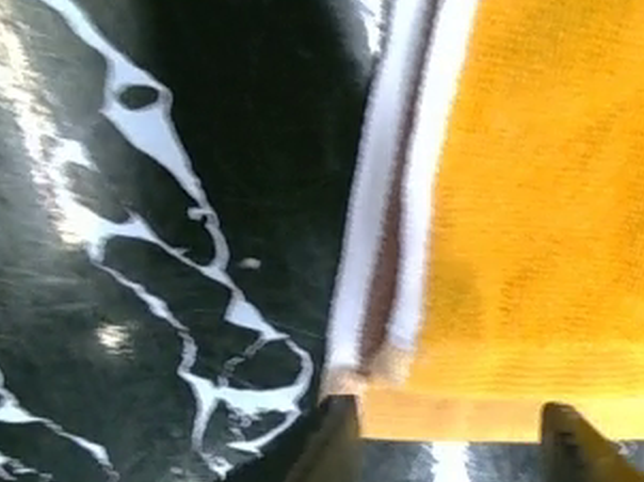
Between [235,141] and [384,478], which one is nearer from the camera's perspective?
[235,141]

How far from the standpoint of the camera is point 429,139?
155 millimetres

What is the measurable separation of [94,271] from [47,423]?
3.7 centimetres

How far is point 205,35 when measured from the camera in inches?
5.88

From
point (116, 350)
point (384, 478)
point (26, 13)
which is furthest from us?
point (384, 478)

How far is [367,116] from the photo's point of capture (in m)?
0.159

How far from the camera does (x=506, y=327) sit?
17.2cm

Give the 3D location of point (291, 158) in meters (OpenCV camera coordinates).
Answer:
(-0.005, -0.015, 0.161)

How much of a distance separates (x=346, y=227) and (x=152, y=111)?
0.137ft

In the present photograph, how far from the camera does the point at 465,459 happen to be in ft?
0.657

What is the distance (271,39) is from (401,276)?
0.050 m

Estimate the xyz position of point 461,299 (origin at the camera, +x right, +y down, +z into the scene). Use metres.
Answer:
(0.028, 0.012, 0.167)

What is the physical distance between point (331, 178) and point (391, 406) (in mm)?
53

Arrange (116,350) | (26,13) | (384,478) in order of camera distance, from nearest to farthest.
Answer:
(26,13) → (116,350) → (384,478)

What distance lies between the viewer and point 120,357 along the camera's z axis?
174mm

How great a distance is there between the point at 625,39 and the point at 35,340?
12.6 cm

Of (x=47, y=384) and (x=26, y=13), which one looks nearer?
(x=26, y=13)

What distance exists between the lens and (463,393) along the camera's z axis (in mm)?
178

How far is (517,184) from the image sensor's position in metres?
0.161

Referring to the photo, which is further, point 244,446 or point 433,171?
point 244,446

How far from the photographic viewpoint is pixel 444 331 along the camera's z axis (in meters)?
0.169

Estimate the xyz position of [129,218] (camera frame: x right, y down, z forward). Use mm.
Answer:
(-35, -4, 162)

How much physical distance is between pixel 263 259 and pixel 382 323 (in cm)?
2.7
